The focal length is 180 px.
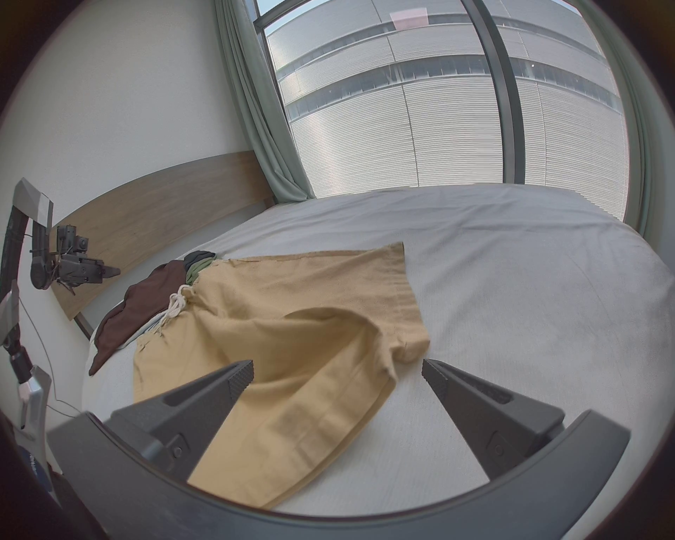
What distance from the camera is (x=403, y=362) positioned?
141 millimetres

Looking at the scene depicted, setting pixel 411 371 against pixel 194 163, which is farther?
pixel 194 163

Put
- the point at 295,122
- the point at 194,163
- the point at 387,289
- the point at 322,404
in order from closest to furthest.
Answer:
the point at 322,404 < the point at 387,289 < the point at 194,163 < the point at 295,122

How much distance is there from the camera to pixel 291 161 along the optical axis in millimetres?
1119

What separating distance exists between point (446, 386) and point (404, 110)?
4.160 feet

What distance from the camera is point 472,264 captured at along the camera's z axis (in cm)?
23.6

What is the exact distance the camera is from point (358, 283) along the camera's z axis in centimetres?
25.5

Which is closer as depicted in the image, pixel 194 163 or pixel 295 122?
pixel 194 163

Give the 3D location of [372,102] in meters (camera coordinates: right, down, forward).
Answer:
(0.213, -1.004, 0.844)

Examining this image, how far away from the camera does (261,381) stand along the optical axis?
0.484 ft

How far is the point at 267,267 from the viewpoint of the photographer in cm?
39.0

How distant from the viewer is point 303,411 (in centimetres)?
10.7

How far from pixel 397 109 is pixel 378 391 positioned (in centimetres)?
127.6

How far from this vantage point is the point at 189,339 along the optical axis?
0.233m

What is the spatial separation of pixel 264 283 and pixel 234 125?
1424 millimetres

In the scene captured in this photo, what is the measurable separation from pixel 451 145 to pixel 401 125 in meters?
0.311

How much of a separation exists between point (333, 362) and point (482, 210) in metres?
0.550

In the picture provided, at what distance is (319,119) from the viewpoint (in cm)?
100.8

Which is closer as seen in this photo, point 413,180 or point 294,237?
point 294,237

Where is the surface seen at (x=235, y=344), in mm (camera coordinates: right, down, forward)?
(-99, 72, 156)

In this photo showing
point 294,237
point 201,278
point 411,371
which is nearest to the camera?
point 411,371

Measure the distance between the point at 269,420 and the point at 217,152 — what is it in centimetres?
142.8

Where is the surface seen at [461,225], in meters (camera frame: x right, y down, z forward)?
(0.279, -0.101, 0.354)
